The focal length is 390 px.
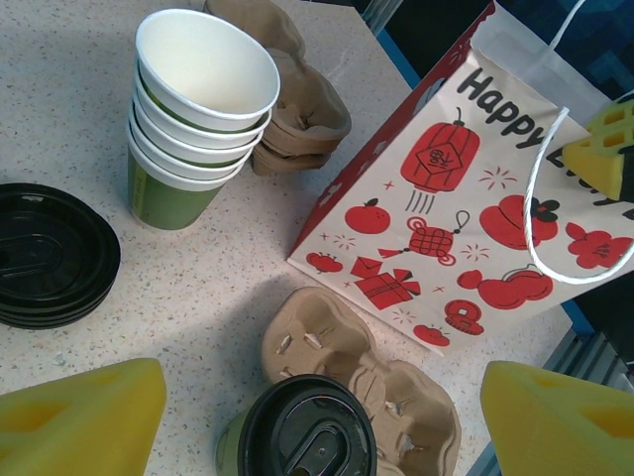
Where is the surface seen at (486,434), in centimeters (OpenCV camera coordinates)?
(19.3, 22.3, 43.3)

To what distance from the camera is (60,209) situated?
0.887 ft

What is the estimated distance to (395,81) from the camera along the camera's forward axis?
0.700 meters

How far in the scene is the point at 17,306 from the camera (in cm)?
22.2

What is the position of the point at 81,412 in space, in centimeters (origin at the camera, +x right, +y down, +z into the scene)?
(-4.0, 3.0, 6.5)

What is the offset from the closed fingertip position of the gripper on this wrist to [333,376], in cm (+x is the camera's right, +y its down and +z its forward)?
(1.4, 9.6, 26.8)

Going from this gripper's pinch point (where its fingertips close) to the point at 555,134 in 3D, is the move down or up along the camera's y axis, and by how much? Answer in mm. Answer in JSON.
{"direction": "up", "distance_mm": 97}

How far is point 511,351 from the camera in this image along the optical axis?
1.700ft

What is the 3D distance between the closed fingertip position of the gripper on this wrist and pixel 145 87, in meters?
0.205

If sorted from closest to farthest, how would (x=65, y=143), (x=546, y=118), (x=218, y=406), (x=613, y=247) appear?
1. (x=546, y=118)
2. (x=613, y=247)
3. (x=218, y=406)
4. (x=65, y=143)

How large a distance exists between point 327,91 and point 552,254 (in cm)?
27.3

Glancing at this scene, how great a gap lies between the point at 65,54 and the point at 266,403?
1.318 ft

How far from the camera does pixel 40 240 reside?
0.857 feet

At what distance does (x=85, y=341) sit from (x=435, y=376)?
1.153ft

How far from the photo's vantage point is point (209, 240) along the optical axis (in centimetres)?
37.7

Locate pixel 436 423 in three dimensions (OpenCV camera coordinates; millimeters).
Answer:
(116, 182, 373)

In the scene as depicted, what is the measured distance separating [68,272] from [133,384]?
0.229 meters

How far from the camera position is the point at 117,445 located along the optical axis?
2.91 inches

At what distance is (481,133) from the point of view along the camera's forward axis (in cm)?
24.6

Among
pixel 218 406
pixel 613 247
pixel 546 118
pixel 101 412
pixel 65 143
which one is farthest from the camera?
pixel 65 143

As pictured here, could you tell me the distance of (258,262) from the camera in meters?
0.392

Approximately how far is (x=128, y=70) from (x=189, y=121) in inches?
10.38

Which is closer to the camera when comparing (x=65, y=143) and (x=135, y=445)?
(x=135, y=445)

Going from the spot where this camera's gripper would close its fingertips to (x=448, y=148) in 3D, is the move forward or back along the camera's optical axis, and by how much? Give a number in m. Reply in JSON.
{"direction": "forward", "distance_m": 0.168}

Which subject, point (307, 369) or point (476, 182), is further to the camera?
point (307, 369)

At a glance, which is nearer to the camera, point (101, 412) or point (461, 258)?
point (101, 412)

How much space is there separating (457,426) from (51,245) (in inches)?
14.77
